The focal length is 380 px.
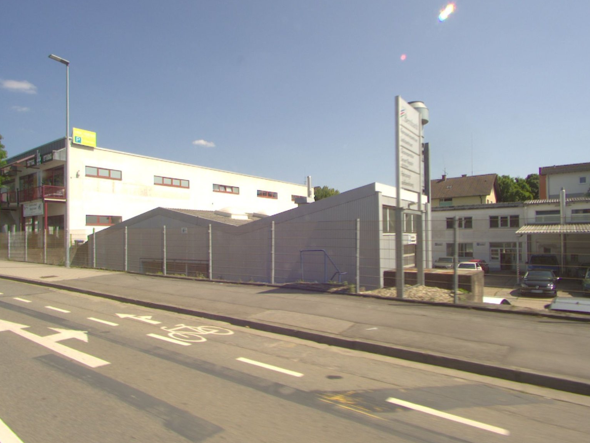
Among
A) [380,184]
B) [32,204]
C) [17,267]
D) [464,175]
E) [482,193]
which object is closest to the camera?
[380,184]

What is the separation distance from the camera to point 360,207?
14.3 meters

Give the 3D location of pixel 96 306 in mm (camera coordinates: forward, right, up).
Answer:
(8408, -4555, -1871)

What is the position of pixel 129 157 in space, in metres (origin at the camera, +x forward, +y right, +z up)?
(34.29, -15.30, 5.71)

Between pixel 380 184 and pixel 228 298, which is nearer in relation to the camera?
pixel 228 298

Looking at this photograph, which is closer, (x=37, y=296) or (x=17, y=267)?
(x=37, y=296)

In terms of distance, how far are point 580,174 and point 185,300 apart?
64808 millimetres

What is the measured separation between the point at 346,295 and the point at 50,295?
7.84 m

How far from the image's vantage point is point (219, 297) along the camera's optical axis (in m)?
8.71

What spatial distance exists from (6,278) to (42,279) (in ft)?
8.61

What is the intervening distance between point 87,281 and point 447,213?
36.6 meters

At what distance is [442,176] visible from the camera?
233ft

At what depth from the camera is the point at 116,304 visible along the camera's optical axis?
28.4 feet

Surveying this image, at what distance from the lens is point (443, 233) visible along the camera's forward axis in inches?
1595

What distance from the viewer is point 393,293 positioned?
30.0ft

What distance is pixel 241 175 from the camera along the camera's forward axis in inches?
1836

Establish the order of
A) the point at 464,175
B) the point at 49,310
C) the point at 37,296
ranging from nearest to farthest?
the point at 49,310 < the point at 37,296 < the point at 464,175

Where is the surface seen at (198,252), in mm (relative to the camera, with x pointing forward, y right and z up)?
(19296, -4998, -1557)

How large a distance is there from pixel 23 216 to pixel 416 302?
34.8m

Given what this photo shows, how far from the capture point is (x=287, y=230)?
52.8 feet

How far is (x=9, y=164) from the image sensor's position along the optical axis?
103 ft

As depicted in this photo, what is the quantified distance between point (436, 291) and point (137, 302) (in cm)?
727

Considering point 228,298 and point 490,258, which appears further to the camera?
point 490,258
